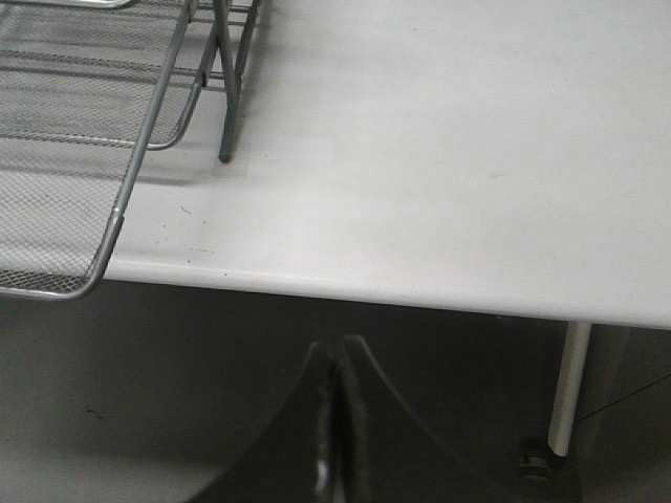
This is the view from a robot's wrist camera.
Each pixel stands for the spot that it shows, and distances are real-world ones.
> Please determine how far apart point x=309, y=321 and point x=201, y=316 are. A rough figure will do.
approximately 24 centimetres
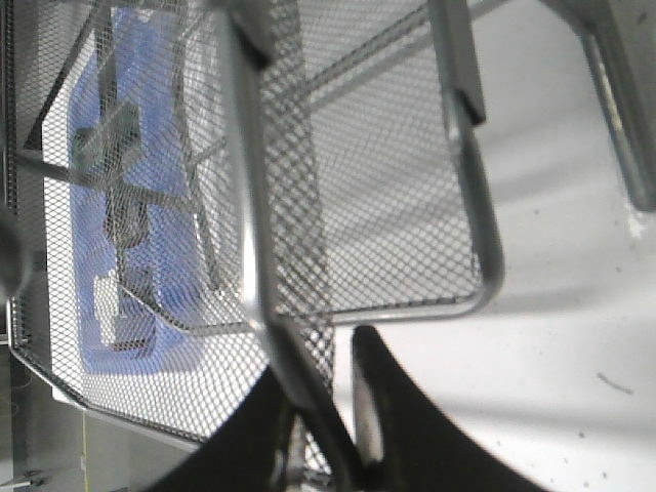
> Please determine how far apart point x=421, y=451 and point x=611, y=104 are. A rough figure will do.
approximately 13 centimetres
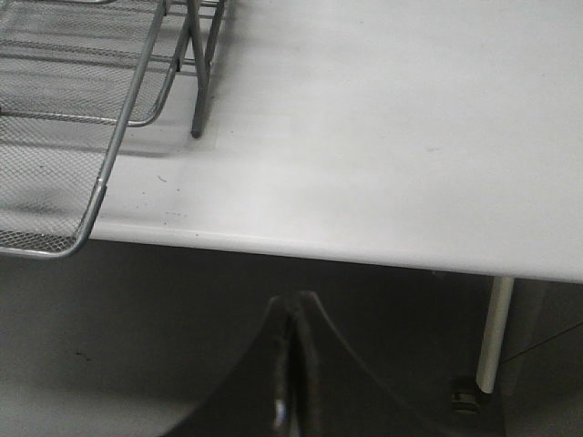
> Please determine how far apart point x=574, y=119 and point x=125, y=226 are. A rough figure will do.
approximately 47 centimetres
